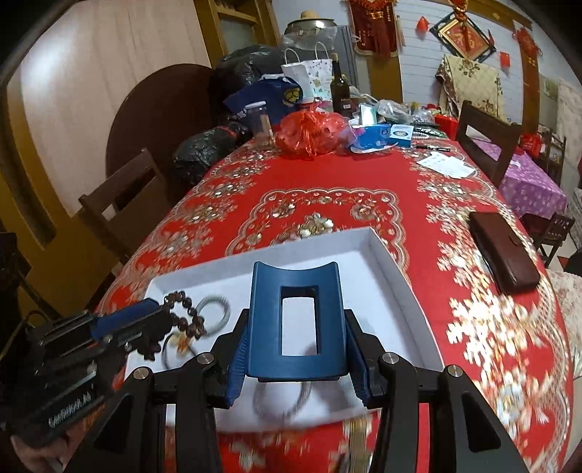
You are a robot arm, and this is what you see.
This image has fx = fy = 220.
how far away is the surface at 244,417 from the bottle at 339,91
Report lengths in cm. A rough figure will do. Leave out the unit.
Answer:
97
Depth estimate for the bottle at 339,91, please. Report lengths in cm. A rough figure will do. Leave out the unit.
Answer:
67
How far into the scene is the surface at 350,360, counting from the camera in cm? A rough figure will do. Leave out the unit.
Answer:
9
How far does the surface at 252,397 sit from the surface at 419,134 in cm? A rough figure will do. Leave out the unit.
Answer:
90
